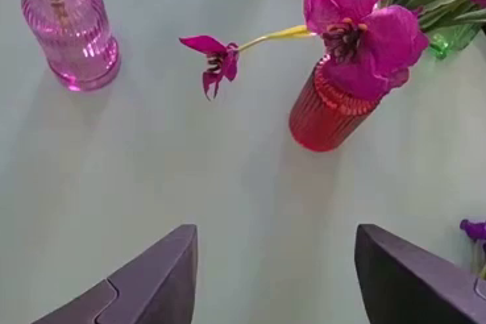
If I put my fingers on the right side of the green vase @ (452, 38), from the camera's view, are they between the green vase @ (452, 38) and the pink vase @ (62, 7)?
No.
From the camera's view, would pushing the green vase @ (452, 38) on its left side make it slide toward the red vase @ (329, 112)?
No.
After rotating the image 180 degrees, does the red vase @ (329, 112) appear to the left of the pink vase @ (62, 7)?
Yes.
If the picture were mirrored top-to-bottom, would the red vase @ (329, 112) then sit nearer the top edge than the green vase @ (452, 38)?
Yes.
